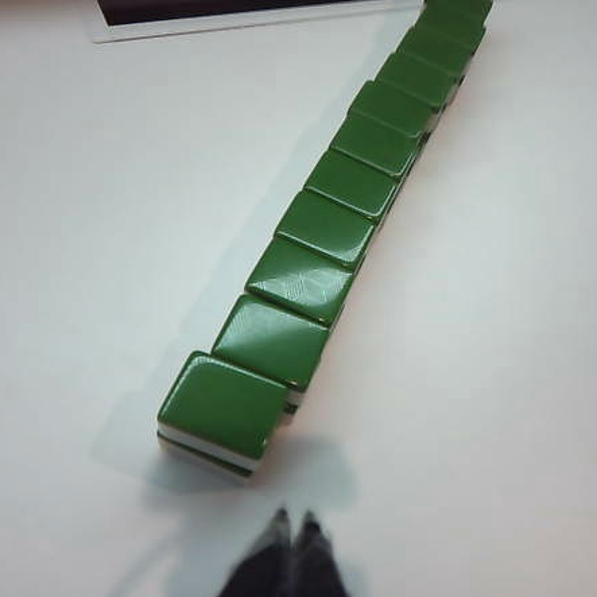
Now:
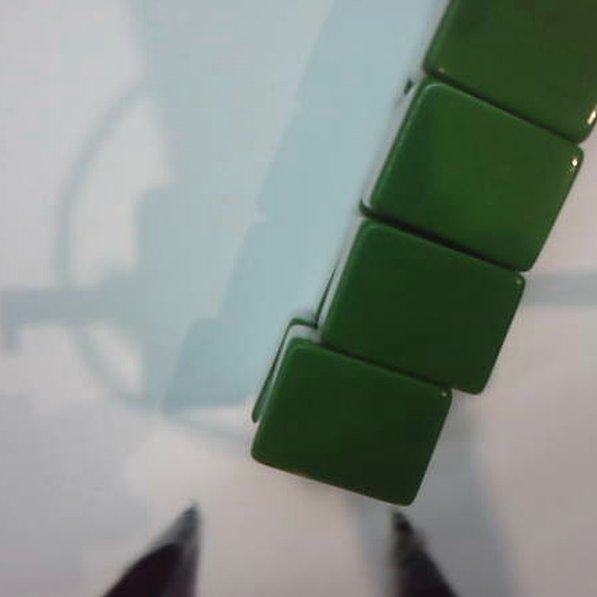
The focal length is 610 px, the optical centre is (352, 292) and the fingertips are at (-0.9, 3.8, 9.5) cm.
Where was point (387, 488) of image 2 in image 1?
[243, 445]
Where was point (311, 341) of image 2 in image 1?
[205, 353]
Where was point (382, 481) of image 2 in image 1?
[240, 439]
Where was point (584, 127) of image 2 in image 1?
[351, 260]
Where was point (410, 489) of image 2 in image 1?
[259, 445]
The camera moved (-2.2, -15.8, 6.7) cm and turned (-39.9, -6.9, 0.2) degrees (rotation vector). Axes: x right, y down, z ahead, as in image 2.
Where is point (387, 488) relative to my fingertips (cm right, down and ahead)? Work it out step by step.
In image 1: (243, 445)
Lens distortion: small
With the camera's turn undone = (243, 445) rotated by (39.9, 6.9, -0.2) degrees = (315, -2)
Shift in y = -2 - 488 = -490 px
Pixels from centre = -2 - 292 = -294 px
Depth = (focal length × move down - pixels from centre × move ahead) / shift = (610 × (-15.8) - (-294) × 6.7) / (-490) = (-9638 - (-1969.8)) / (-490) = -7668.2 / (-490) = 15.6 cm
Right of the camera = (x - centre x) × depth / focal length = (387 - 352) × 15.6 / 610 = 0.9 cm
Down from the camera = (y - centre y) × depth / focal length = (488 - 292) × 15.6 / 610 = 5.0 cm
Offset = (right, down, depth) - fingertips = (0.9, 5.0, 15.6) - (-0.9, 3.8, 9.5) = (1.8, 1.2, 6.1) cm
Would closing now pinch that exact spot? no
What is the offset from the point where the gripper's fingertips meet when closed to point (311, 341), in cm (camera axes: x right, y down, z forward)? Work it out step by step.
In image 1: (205, 353)
Lens distortion: small
With the camera's turn undone = (205, 353) rotated by (39.9, 6.9, -0.2) degrees = (262, -118)
Shift in y = -118 - 341 = -459 px
Pixels from centre = -118 - 292 = -410 px
Depth = (focal length × move down - pixels from centre × move ahead) / shift = (610 × (-15.8) - (-410) × 6.7) / (-459) = (-9638 - (-2747)) / (-459) = -6891 / (-459) = 15.0 cm
Right of the camera = (x - centre x) × depth / focal length = (311 - 352) × 15.0 / 610 = -1.0 cm
Down from the camera = (y - centre y) × depth / focal length = (341 - 292) × 15.0 / 610 = 1.2 cm
Offset = (right, down, depth) - fingertips = (-1.0, 1.2, 15.0) - (-0.9, 3.8, 9.5) = (-0.1, -2.6, 5.5) cm
Would closing now pinch that exact spot? no
